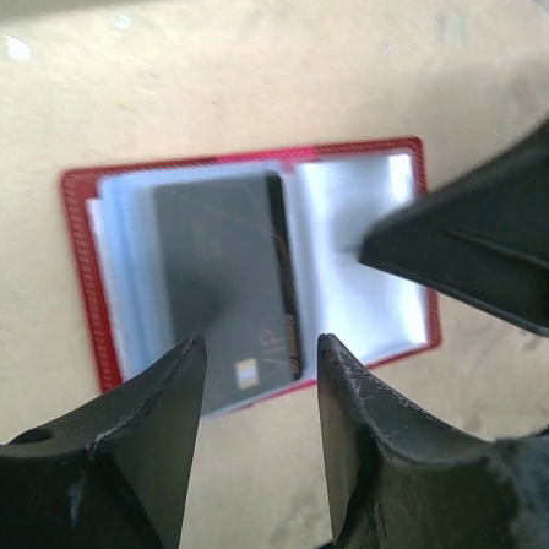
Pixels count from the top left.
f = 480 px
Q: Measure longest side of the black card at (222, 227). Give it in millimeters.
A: Approximately 85 millimeters.
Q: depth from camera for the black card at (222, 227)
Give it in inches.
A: It's 7.0 inches away.
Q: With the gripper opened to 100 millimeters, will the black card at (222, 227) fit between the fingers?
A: yep
